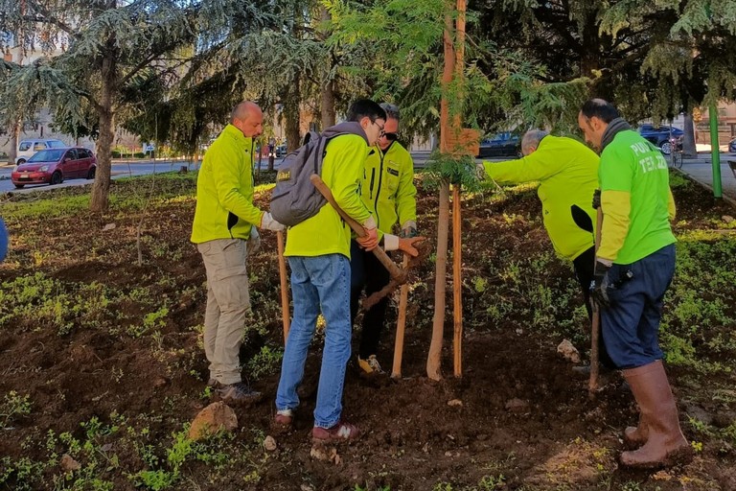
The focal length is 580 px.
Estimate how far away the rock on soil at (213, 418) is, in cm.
318.4
